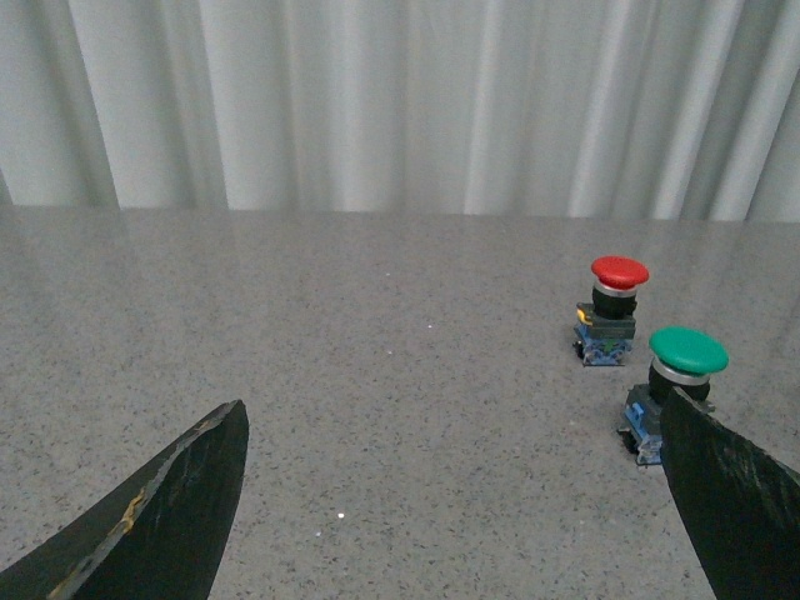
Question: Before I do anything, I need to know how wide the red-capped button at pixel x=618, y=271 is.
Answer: Approximately 0.035 meters.

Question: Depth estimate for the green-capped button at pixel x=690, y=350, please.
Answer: Approximately 0.262 meters.

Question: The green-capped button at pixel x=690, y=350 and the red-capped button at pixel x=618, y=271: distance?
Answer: Approximately 0.089 meters.

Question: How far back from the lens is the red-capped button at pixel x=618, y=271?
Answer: Approximately 0.338 meters.

